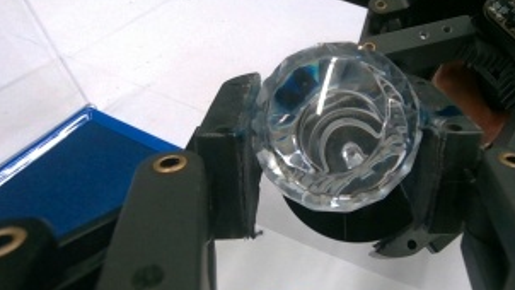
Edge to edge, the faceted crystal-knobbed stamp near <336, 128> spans 3.8 centimetres.
